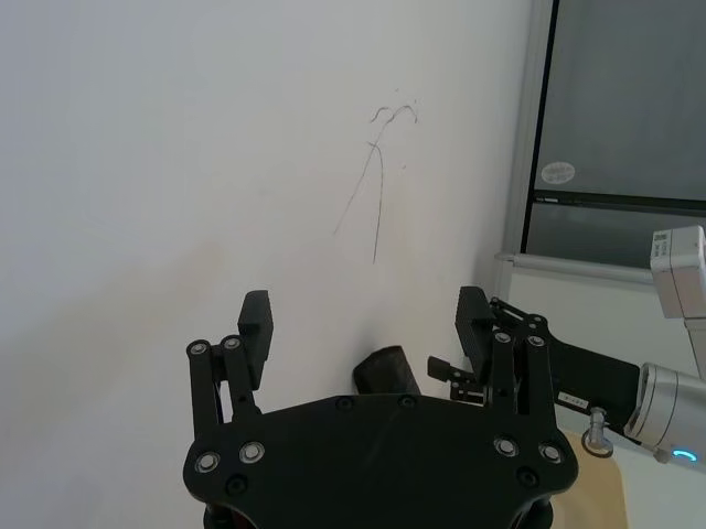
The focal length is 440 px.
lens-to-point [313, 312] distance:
357 millimeters
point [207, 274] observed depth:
254 millimeters
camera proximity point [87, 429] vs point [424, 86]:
point [87, 429]
